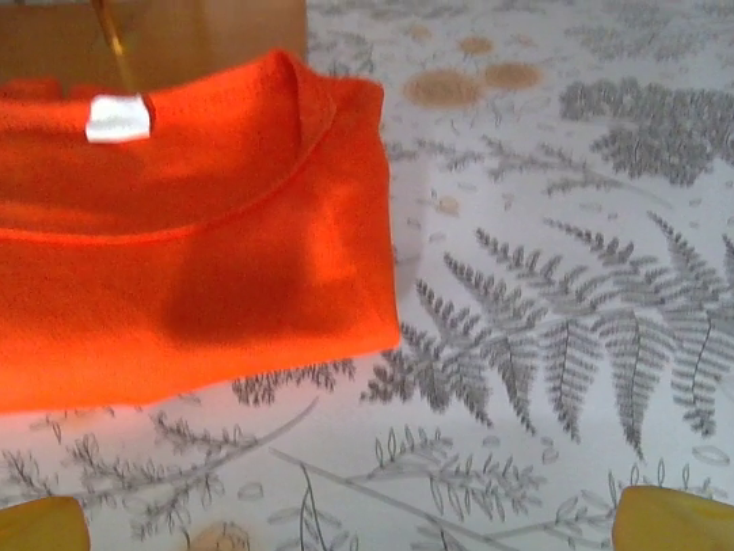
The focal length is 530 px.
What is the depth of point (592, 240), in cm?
20.7
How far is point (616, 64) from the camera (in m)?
0.291
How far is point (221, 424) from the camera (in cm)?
16.4
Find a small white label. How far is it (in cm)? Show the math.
Location: (118, 118)
Endpoints: (88, 118), (149, 118)
Span in the image = 149 − 88 = 61 px
Real span ≈ 2.5 cm
Depth = focal length × real span / span in the image = 530 × 2.5 / 61 = 21.7 cm
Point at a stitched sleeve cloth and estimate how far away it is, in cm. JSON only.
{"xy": [79, 272], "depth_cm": 17.3}
